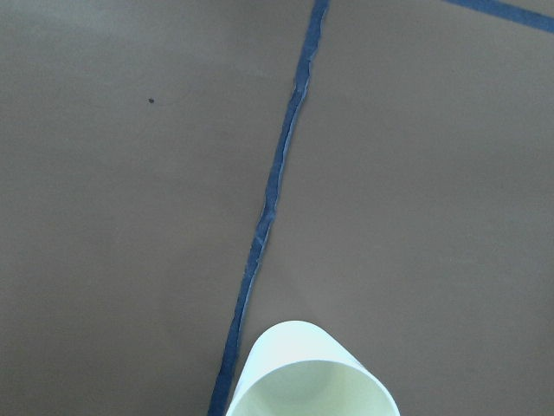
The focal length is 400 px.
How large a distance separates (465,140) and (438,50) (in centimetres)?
5.9

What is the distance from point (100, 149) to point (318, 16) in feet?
0.51

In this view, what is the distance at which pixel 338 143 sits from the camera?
250 millimetres

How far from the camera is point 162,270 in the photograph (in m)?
0.25

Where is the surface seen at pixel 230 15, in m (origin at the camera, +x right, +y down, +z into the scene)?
(-0.028, -0.118, 0.244)

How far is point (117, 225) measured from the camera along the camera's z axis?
0.800 ft

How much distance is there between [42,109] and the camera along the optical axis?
240 mm

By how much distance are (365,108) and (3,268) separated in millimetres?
240

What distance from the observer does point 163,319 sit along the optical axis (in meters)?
0.25

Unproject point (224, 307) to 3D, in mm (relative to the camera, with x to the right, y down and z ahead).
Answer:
(-33, 60, 249)

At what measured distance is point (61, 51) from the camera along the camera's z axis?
0.785 ft

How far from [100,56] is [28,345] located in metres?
0.18

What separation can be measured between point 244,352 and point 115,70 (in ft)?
0.62

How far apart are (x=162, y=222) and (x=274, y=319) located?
9.2 centimetres

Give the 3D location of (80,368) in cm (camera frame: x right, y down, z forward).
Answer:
(-12.0, 9.7, 24.5)

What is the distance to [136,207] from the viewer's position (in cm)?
24.4

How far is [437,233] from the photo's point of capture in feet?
0.83

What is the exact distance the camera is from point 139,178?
0.24 metres
